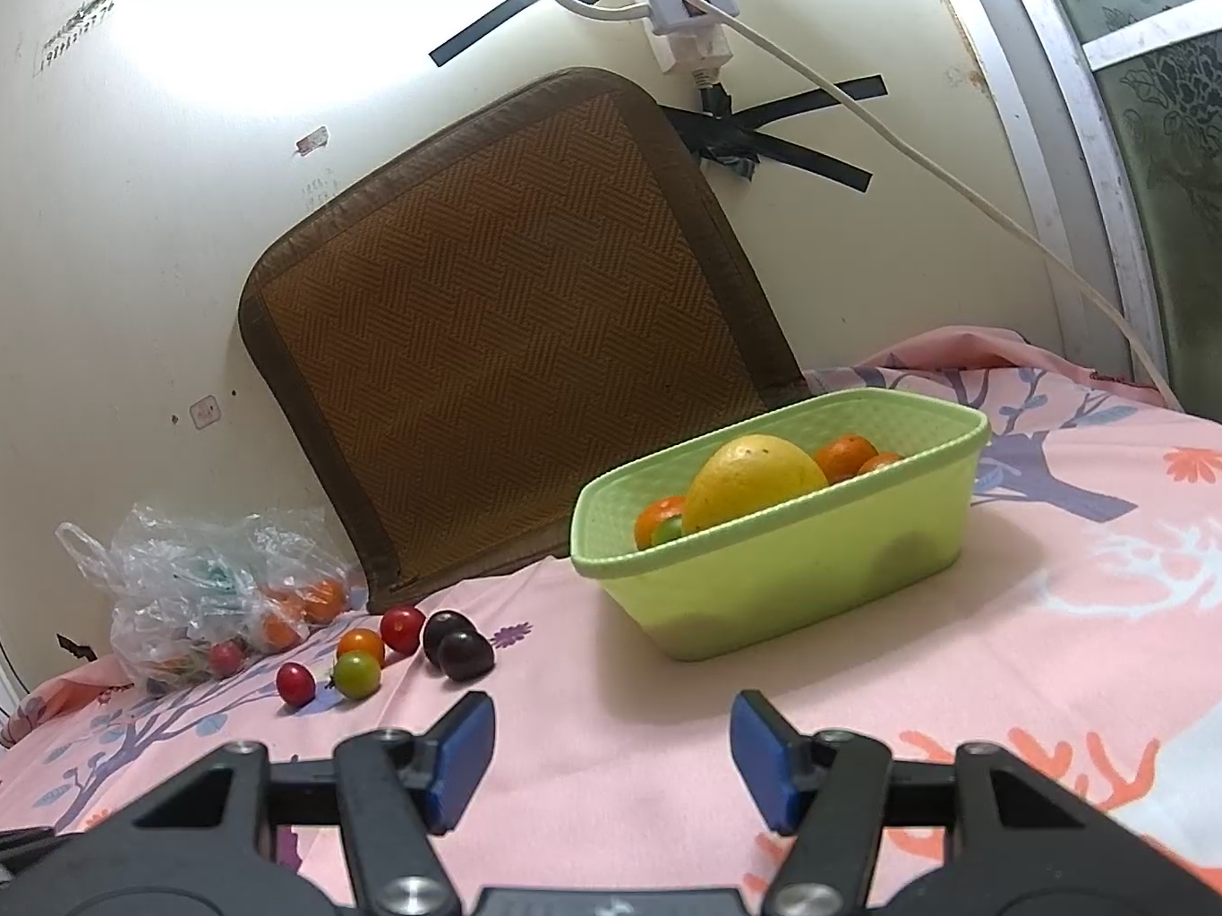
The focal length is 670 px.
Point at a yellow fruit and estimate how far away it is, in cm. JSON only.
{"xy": [756, 472], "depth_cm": 25.2}
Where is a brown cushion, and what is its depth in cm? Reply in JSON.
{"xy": [527, 306], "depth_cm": 48.3}
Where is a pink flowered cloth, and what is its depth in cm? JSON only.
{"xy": [1134, 621], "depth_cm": 16.3}
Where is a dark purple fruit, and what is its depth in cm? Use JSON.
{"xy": [463, 654], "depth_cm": 31.6}
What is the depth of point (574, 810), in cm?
20.0
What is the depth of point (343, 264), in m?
0.476
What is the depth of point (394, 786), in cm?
7.8
